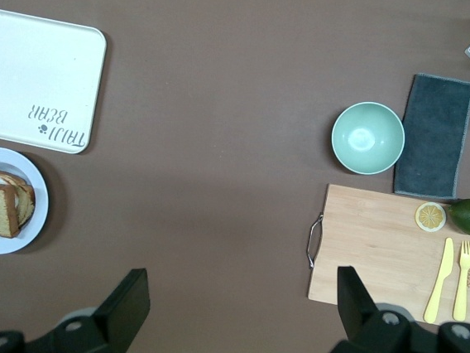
Prompt: Which has the shorter real-world length, the slice or the green bowl seen at (368, 132)?
Response: the slice

Prompt: Taking the plate seen at (13, 162) as reference, does the slice lie to the right or left of it in the picture?
Response: right

Prompt: in this photo, which way does the plate seen at (13, 162) have to slide to end up at the cutting board seen at (372, 234): right or left?
Response: right

Prompt: Someone wants to drag the green bowl seen at (368, 132) to the plate seen at (13, 162). Do they drag it right or left in the picture?
Response: left

